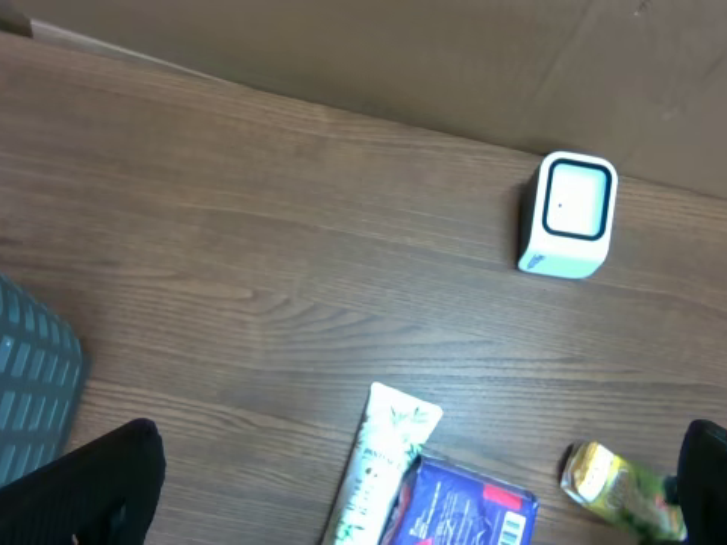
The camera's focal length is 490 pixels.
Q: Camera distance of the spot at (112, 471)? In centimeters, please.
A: Looks like 8.5 cm.
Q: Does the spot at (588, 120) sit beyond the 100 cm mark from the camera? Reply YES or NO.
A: NO
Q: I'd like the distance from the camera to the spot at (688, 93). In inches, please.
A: I'd estimate 18.9 in.
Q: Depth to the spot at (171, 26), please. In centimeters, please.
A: 61.2 cm from the camera.
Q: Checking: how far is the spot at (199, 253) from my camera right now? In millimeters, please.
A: About 561 mm from the camera.
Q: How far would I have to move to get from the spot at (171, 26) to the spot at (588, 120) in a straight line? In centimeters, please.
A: Straight line: 51.0 cm.
